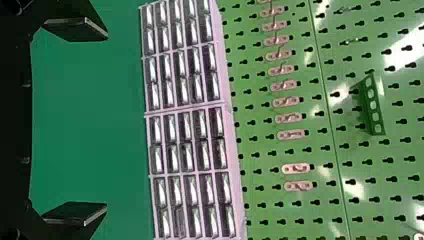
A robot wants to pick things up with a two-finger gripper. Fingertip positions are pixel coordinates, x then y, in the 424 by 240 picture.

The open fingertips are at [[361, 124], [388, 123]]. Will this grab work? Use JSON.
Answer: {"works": false, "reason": "off_balance"}

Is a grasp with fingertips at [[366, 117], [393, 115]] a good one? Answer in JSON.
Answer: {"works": true}

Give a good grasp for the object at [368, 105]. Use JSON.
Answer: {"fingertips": [[363, 105], [387, 94]]}

